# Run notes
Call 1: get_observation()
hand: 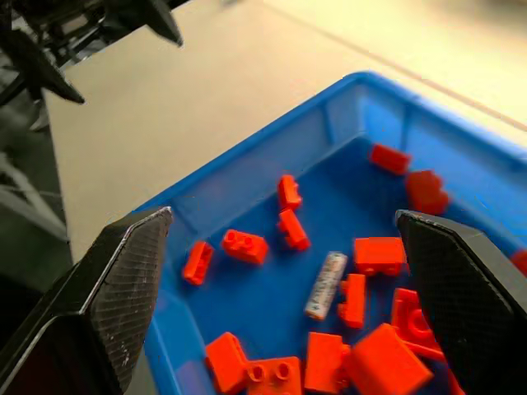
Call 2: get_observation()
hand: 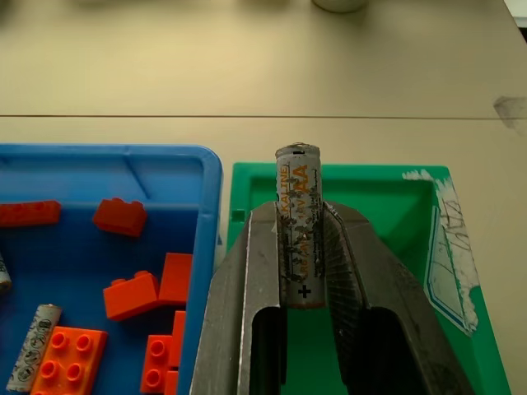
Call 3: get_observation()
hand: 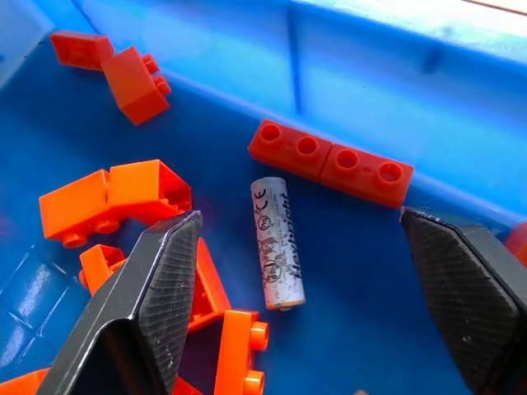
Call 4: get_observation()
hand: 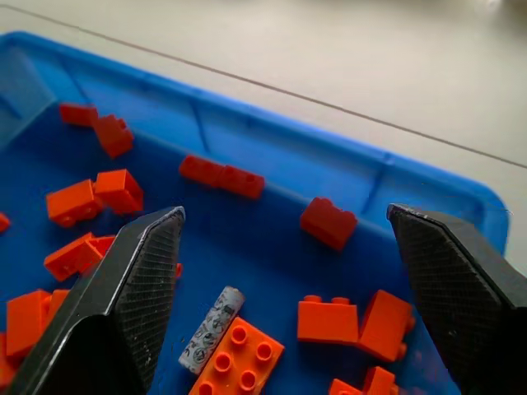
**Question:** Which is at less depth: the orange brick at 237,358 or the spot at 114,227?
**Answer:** The orange brick at 237,358.

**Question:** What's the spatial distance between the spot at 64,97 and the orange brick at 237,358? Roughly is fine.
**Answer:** Roughly 0.26 meters.

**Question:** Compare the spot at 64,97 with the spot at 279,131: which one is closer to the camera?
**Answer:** The spot at 279,131.

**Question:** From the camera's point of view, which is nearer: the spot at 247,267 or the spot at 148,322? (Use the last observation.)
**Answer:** The spot at 148,322.

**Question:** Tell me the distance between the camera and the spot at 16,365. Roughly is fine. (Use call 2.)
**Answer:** Roughly 0.19 meters.

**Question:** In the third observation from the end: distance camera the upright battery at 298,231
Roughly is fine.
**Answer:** Roughly 0.09 meters.

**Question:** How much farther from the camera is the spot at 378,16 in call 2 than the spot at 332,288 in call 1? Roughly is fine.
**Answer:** 0.16 meters.

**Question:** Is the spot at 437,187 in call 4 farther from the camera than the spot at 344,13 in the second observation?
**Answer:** Nope.

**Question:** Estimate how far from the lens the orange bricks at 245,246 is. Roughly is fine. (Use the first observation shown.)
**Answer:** Roughly 0.24 meters.

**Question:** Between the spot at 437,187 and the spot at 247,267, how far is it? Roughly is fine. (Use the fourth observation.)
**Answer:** Roughly 0.11 meters.

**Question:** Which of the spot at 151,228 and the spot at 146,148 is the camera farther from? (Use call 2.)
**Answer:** The spot at 151,228.

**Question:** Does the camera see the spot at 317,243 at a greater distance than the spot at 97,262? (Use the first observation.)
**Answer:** Yep.

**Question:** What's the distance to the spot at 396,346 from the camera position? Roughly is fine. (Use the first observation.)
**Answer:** Roughly 0.16 meters.

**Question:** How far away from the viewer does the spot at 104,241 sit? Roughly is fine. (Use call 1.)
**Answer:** Roughly 0.07 meters.

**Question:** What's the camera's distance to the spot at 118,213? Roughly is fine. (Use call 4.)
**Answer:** Roughly 0.22 meters.

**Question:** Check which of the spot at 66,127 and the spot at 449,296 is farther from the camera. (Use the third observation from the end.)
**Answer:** The spot at 66,127.

